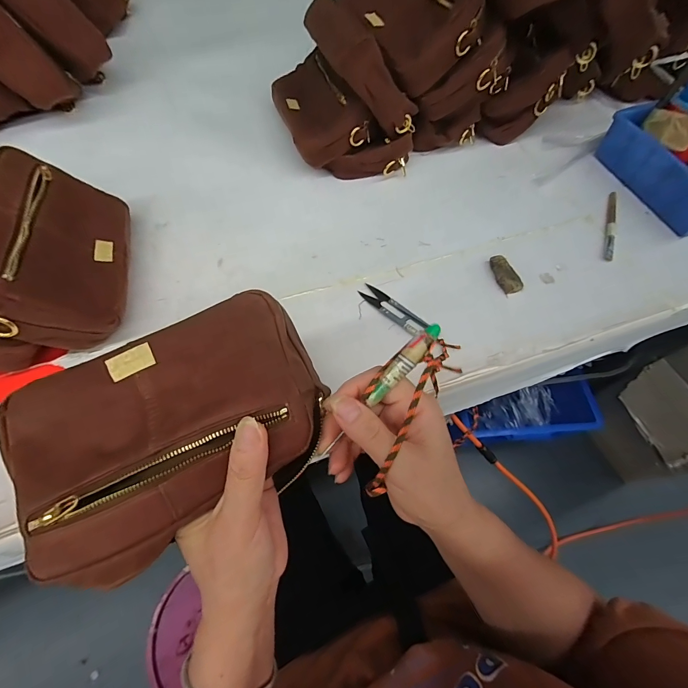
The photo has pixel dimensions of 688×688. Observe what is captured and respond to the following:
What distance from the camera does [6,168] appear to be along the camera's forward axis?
0.345m

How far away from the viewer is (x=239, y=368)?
8.52 inches

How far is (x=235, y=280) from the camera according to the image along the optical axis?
41.7 cm

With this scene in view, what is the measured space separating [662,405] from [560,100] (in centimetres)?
69.7

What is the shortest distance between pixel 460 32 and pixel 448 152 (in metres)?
0.151

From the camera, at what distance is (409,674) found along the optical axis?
11.06 inches

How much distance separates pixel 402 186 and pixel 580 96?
0.399m

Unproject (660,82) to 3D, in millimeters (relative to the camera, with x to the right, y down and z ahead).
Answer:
(533, -442, 579)

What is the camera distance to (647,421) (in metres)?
0.830

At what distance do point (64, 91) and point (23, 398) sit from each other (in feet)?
1.815

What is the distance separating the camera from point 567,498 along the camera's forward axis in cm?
109.7

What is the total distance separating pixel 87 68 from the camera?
0.562 metres

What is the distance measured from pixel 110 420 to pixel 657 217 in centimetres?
65.0

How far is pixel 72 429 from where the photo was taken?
21.5 centimetres

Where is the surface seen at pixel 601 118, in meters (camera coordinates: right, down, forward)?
(0.427, -0.375, 0.574)

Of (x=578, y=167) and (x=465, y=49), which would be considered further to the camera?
(x=578, y=167)

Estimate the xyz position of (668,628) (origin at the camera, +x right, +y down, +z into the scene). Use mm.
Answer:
(238, 208, 258)

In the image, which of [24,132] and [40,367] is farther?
[24,132]

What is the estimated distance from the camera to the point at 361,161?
1.591 ft

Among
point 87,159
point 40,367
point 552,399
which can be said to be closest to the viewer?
point 40,367

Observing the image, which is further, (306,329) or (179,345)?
(306,329)

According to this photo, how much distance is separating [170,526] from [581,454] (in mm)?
1339

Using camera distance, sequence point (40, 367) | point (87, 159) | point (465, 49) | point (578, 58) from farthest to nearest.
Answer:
point (87, 159), point (578, 58), point (465, 49), point (40, 367)
